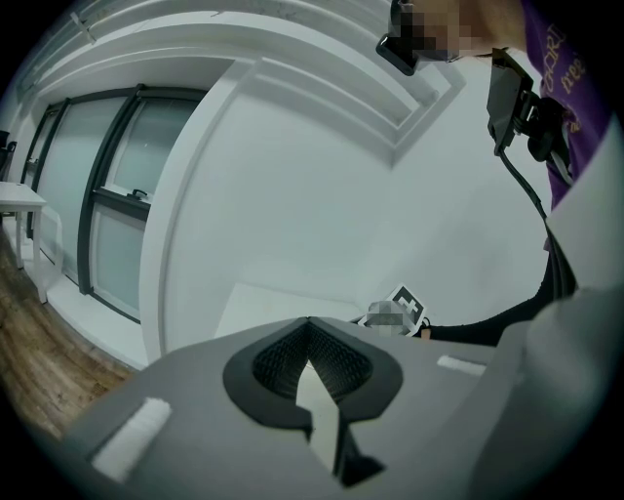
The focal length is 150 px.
depth from camera for the point at x=318, y=184
Roughly 24.9 inches.
How far from the point at x=222, y=212 is the point at x=327, y=265?
Roughly 20.2 inches.
camera to the point at x=269, y=172 distance pls
Roughly 22.2 inches.
Please tell me the depth of the point at x=327, y=265 as seen from the camera.
Roughly 27.4 inches.
Which one is closer to the lens, the point at x=222, y=212 or the point at x=354, y=234, in this image?
The point at x=222, y=212.
Where along the depth axis is the point at x=237, y=282, counting from the camera?
Roughly 22.4 inches.
the camera and the point at x=369, y=157 less than 50 inches apart? (Y/N)
Y.
